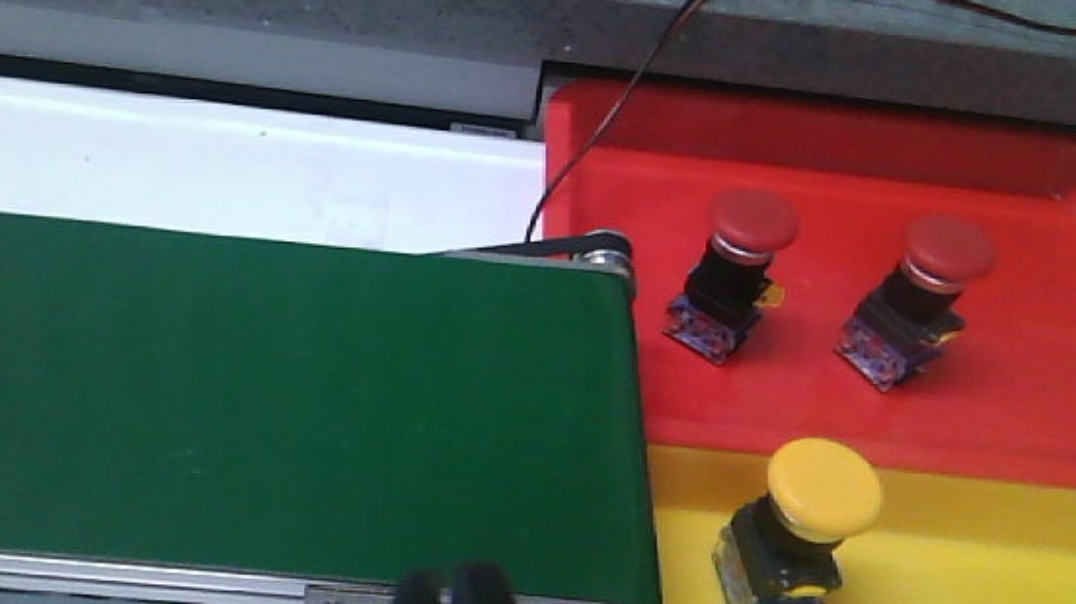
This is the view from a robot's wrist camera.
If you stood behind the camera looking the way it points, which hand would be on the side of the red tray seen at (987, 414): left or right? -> Right.
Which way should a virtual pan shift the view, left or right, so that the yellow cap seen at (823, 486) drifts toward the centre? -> Right.
